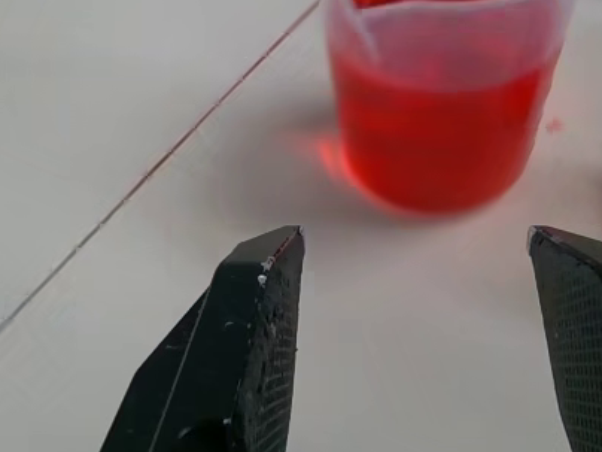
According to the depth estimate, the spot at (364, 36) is 18.2 centimeters from the camera.
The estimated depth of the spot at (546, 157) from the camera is 24.8 centimeters.
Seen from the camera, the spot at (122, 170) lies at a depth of 27.6 centimeters.
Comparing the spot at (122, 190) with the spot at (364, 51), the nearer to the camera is the spot at (364, 51).
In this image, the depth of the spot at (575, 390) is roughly 7.9 centimeters.
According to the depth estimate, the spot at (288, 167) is 26.5 centimeters from the camera.
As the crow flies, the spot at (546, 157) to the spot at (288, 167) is 11.4 centimeters.
